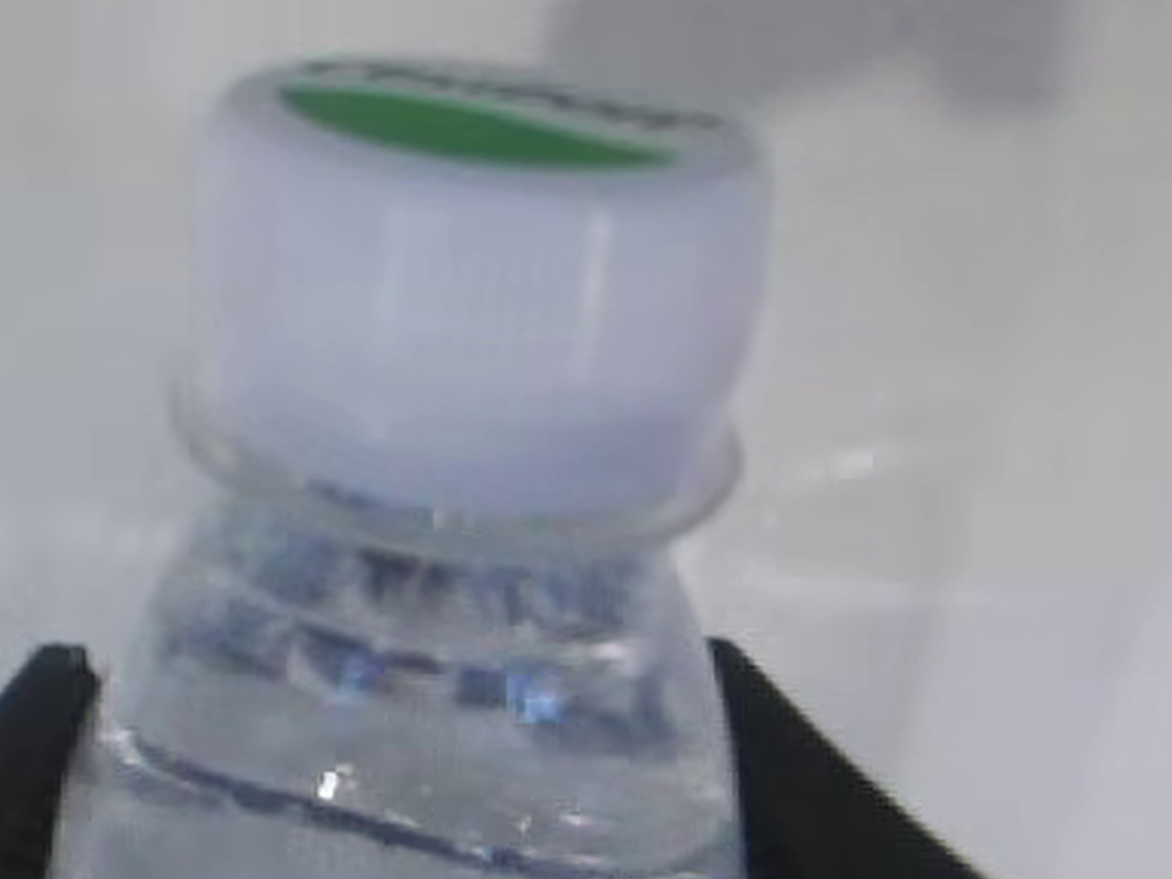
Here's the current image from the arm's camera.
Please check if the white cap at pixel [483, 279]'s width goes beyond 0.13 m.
no
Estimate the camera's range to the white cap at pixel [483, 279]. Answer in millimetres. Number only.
134
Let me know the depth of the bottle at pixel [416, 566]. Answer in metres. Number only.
0.14
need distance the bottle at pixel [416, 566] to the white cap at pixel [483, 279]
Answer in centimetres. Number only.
3
